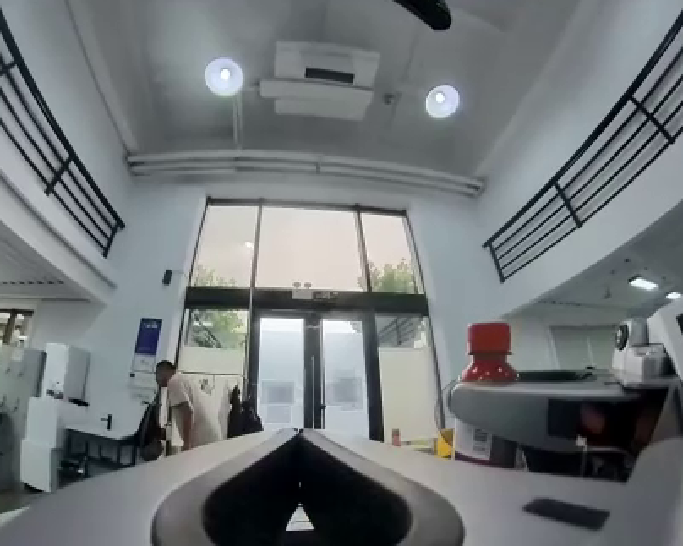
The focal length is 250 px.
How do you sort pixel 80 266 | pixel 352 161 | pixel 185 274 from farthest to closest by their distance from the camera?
pixel 352 161 > pixel 185 274 > pixel 80 266

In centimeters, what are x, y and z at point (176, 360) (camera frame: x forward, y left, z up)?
(271.8, 209.9, -110.8)

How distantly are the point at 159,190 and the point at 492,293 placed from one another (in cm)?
591.9

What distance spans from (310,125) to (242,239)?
2493 mm

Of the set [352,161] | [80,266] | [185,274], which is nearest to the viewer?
[80,266]

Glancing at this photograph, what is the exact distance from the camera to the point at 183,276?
10.029 feet

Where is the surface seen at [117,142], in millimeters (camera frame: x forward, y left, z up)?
(2917, 3376, 2197)

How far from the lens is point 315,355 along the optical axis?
326.0 cm

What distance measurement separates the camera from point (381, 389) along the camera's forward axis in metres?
3.204

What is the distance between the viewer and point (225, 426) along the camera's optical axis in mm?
2128

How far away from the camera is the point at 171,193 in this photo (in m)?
3.672

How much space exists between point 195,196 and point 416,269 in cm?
390.0

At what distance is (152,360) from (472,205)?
6.253 metres

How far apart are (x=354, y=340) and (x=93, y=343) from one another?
3.537m

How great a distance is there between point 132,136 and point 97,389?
3840mm

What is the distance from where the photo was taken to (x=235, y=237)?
12.752 feet

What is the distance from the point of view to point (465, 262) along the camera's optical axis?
4.334 metres

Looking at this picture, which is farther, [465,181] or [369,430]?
[465,181]

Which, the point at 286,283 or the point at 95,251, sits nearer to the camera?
the point at 95,251

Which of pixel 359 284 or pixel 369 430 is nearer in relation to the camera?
pixel 369 430

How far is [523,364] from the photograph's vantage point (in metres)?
3.583

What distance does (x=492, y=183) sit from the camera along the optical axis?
4.684 m

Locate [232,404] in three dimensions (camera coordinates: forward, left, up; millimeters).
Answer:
(2278, 1114, -1376)
